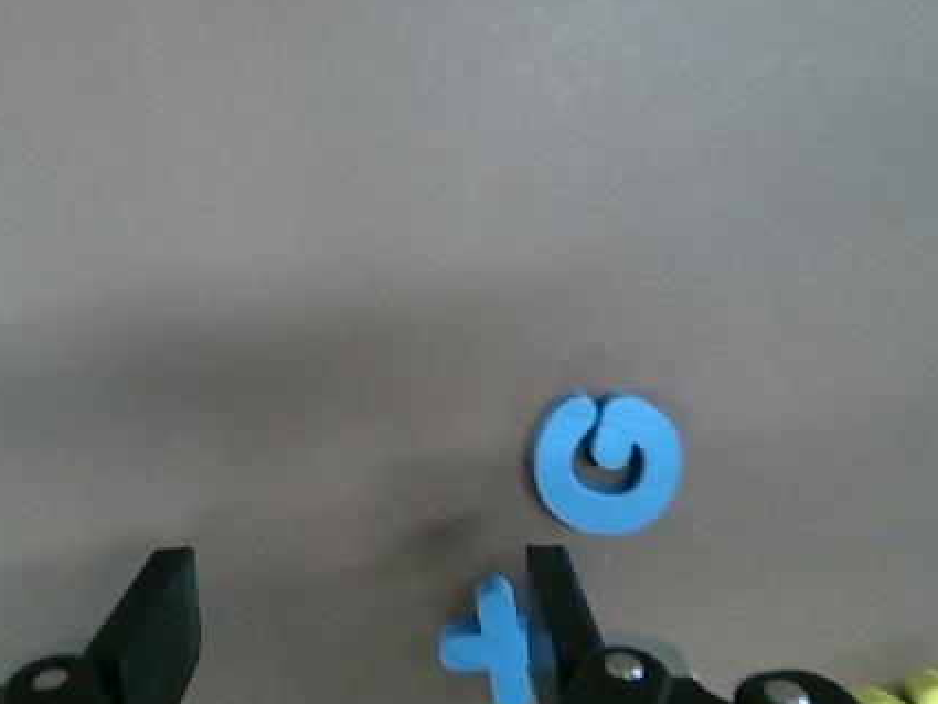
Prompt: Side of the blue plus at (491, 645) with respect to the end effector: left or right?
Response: Right, judging by the image.

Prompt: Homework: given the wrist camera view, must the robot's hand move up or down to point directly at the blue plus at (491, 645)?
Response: I'd say down.

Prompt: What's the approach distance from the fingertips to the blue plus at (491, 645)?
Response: Around 2.6 centimetres to go.

